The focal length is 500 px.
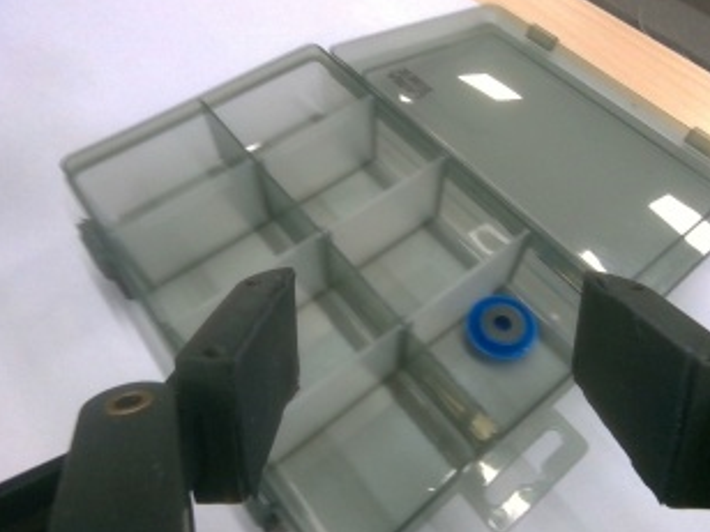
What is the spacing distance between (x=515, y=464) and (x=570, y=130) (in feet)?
0.635

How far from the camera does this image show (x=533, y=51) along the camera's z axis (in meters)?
0.301

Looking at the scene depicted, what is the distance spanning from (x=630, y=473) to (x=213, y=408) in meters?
0.174

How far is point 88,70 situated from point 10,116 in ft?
0.167

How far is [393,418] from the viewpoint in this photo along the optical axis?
0.193 m

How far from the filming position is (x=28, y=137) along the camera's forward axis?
28.4cm

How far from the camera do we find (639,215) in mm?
234

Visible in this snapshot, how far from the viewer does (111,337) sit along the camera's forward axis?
0.217 metres

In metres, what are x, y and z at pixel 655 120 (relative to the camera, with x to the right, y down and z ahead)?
(0.165, -0.080, 0.262)

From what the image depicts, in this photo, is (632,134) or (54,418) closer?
(54,418)

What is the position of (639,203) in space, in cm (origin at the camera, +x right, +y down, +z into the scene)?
(14.1, -3.1, 23.7)

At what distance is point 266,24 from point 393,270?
0.207m

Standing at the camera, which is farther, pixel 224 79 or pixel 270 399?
pixel 224 79

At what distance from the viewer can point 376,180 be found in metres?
0.257

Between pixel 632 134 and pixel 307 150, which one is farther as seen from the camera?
pixel 632 134

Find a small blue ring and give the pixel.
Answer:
(501, 330)

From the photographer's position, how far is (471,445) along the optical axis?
184 millimetres

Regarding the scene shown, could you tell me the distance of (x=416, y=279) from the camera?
0.738ft
